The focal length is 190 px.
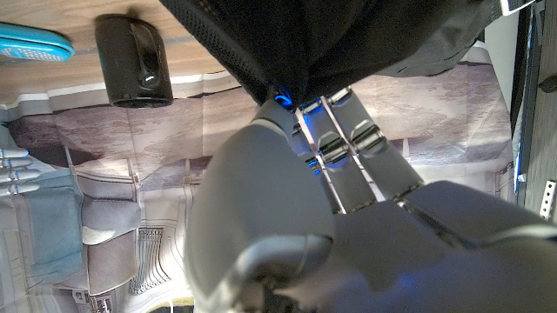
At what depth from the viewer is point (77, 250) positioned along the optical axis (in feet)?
2.083

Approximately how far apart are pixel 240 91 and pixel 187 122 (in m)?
0.183

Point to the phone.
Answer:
(32, 43)

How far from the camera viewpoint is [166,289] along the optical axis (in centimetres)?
63.8

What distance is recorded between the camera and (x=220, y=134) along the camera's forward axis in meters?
0.527

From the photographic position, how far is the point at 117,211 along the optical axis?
1.942 feet

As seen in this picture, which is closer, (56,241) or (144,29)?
(144,29)

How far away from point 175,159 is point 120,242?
0.311 meters

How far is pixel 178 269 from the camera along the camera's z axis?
604 millimetres

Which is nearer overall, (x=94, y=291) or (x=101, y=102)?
(x=101, y=102)

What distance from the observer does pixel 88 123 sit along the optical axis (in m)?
0.553

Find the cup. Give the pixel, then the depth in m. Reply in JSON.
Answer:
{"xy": [131, 59], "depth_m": 0.273}

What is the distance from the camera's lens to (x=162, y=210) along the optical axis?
590mm

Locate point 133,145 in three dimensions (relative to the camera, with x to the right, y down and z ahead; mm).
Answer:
(-440, -57, 582)

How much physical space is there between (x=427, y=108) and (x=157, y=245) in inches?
32.95

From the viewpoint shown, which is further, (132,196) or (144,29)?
(132,196)

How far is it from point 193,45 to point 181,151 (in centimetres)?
28.3

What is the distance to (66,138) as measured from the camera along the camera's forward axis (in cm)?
57.1

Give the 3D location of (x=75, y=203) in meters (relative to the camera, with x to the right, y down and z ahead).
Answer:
(-0.655, 0.109, 0.619)
